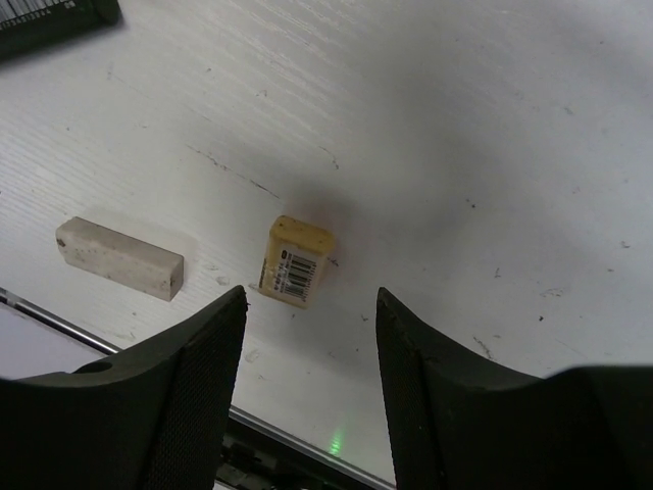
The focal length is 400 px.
> How far off is the beige eraser near 92,247 from the hand's fingertips?
3.9 inches
> I need the distance from the fingertips to the barcode label near 296,273.
0.4 inches
